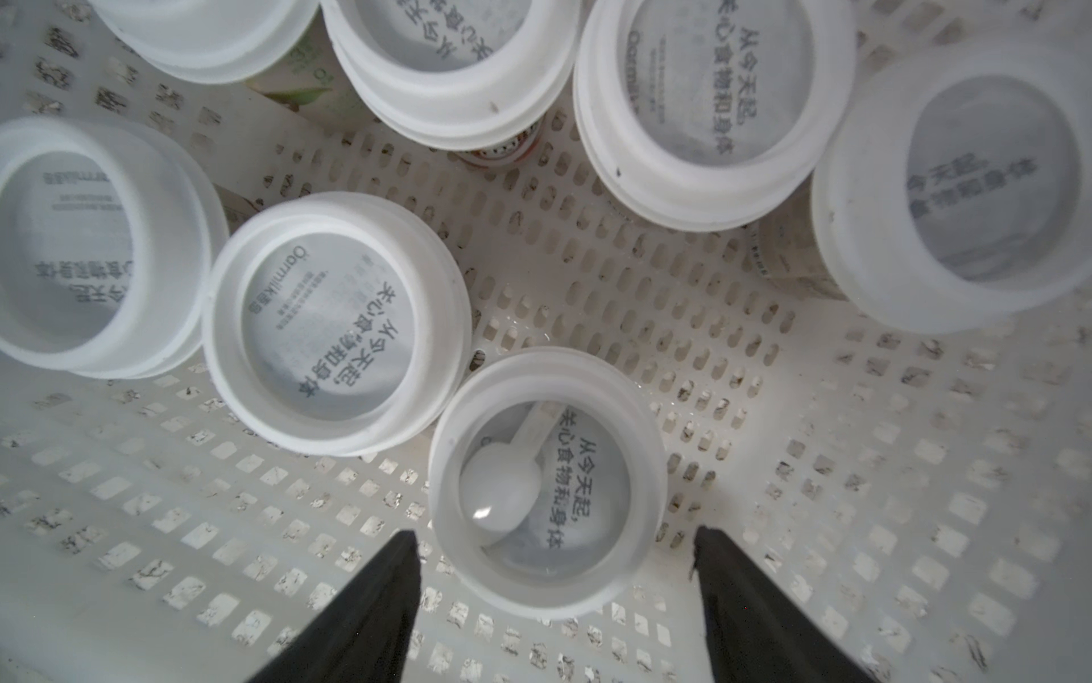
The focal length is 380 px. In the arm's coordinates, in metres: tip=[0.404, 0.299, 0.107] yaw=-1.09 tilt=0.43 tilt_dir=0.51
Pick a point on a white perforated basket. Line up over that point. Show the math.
White perforated basket: pixel (885, 456)
Going straight down, the gripper lands at: (551, 524)
Error right in the image: about 0.117 m
Error up in the image: about 0.011 m
Image right, in the arm's axes = (cos(yaw), sin(yaw)) = (cos(-1.09), sin(-1.09)) = (0.462, -0.887)
Image up, in the arm's axes = (-sin(yaw), cos(yaw)) = (0.887, 0.462)
Move = error right * image right + error up * image up = 0.117 * (0.462, -0.887) + 0.011 * (0.887, 0.462) = (0.064, -0.099) m
Goal = tip + move = (0.404, 0.299) + (0.064, -0.099) = (0.468, 0.200) m
Distance to move = sqrt(0.064^2 + (-0.099)^2) = 0.118 m
Lined up to begin with (within 0.02 m)? 0.118 >= 0.02, so no
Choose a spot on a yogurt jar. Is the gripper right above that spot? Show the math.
Yogurt jar: pixel (335, 325)
Going straight down, the gripper lands at: (551, 524)
Error right in the image: about -0.063 m
Error up in the image: about 0.053 m
Image right, in the arm's axes = (cos(yaw), sin(yaw)) = (cos(-1.09), sin(-1.09)) = (0.462, -0.887)
Image up, in the arm's axes = (-sin(yaw), cos(yaw)) = (0.887, 0.462)
Move = error right * image right + error up * image up = -0.063 * (0.462, -0.887) + 0.053 * (0.887, 0.462) = (0.018, 0.080) m
Goal = tip + move = (0.404, 0.299) + (0.018, 0.080) = (0.422, 0.379) m
Distance to move = sqrt(0.018^2 + 0.080^2) = 0.082 m
Lined up (within 0.02 m)? 0.082 >= 0.02, so no
